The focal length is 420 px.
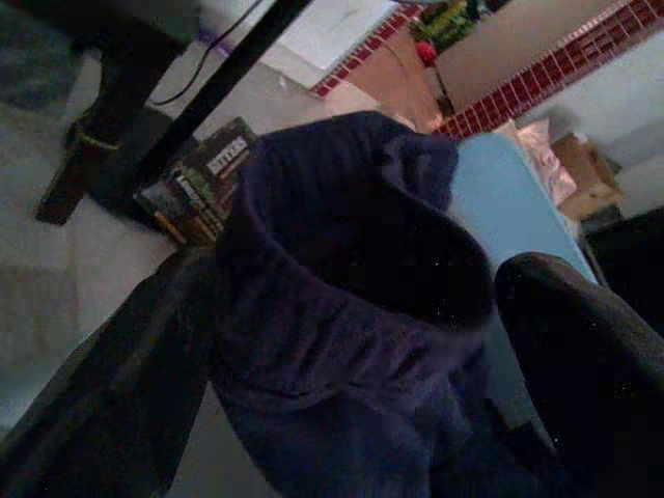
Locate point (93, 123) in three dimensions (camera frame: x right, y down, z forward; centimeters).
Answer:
(-31.5, -16.2, 54.4)

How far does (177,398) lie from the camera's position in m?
0.07

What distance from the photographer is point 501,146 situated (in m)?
0.45

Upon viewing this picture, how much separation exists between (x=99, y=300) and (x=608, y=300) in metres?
0.81

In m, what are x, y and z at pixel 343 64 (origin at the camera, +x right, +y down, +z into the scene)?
(0.033, -0.637, 1.451)

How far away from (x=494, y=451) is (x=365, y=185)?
0.785 feet

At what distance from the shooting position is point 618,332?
6.6 centimetres

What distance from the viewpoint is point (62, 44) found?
878 millimetres

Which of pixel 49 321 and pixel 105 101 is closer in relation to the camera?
pixel 105 101

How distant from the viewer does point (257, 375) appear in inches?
4.38

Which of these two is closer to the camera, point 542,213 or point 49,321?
point 542,213

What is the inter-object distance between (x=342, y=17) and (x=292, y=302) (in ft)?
4.65

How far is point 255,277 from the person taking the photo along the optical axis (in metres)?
0.10

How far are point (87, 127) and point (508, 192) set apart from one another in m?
0.53

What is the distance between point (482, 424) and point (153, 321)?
32.2 centimetres

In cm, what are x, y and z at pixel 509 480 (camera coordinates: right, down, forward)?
(12.2, 16.3, 28.9)

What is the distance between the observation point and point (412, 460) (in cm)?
17.8

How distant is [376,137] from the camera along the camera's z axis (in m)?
0.21

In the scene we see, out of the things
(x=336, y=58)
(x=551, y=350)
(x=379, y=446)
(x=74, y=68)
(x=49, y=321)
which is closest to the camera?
(x=551, y=350)

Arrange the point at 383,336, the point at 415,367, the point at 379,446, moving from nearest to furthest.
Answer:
the point at 383,336
the point at 415,367
the point at 379,446

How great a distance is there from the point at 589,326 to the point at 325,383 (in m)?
0.07

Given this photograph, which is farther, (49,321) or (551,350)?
(49,321)

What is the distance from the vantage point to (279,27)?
0.65m
